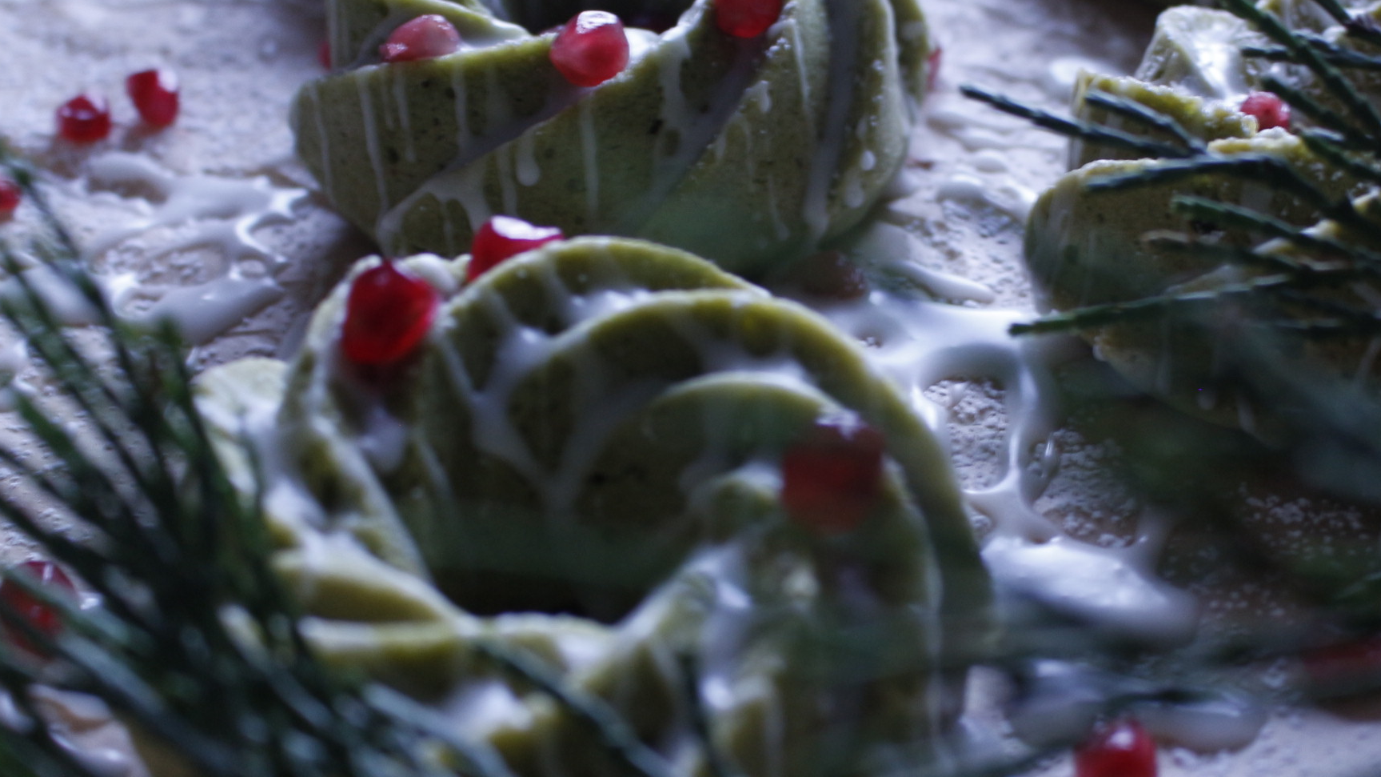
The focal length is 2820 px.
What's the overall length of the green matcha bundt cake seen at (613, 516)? 74 millimetres
